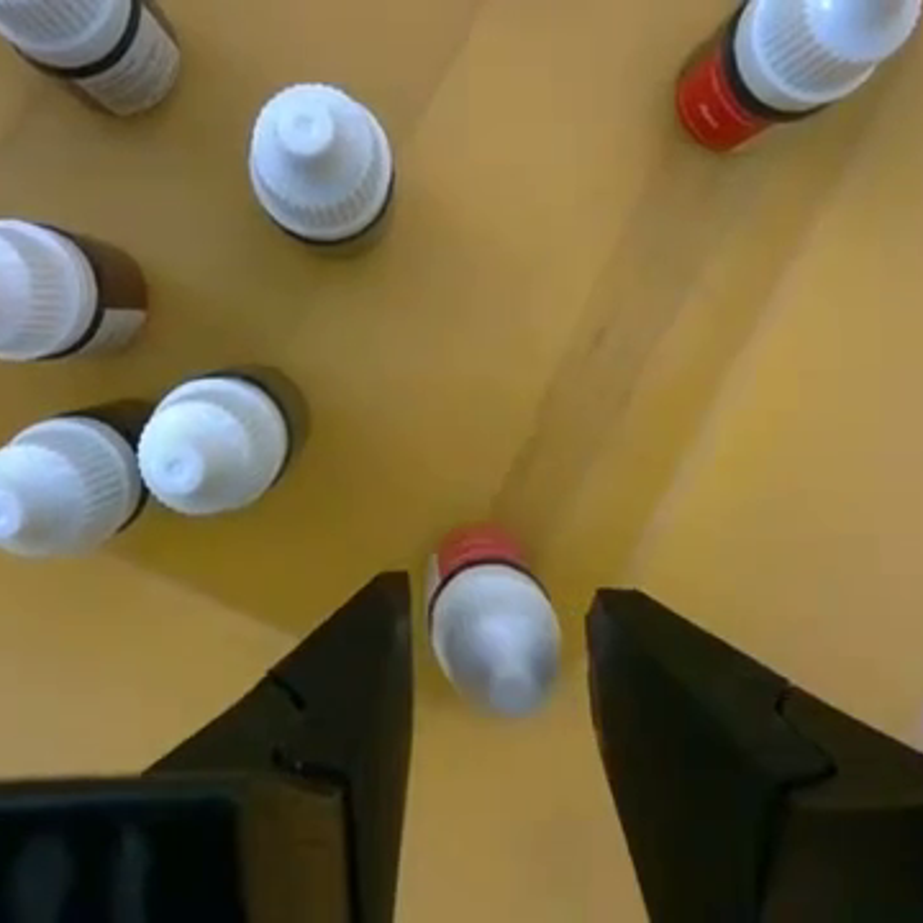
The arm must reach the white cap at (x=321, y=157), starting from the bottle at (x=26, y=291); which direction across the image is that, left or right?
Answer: Right.
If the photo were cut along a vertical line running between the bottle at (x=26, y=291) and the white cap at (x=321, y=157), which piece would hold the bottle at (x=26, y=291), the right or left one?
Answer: Left.
